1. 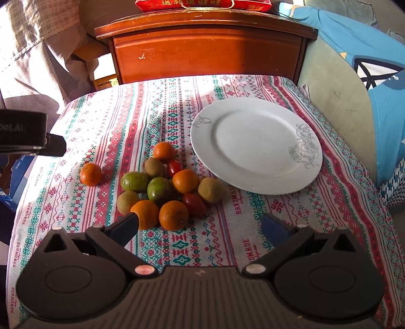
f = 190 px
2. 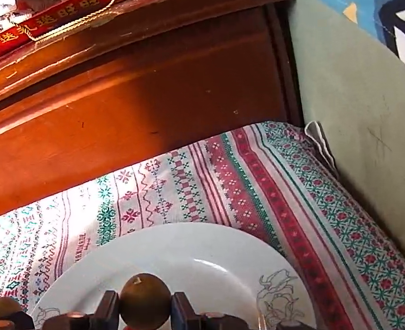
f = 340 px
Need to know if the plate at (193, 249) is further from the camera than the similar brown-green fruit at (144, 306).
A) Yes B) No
A) Yes
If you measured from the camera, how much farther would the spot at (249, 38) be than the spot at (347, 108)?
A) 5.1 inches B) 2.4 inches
B) 2.4 inches
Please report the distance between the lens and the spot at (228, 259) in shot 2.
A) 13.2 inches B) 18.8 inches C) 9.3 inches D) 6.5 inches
C) 9.3 inches
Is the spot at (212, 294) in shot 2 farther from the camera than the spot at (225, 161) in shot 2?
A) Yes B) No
B) No
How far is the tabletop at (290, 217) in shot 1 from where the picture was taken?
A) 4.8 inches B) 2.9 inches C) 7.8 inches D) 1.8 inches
C) 7.8 inches
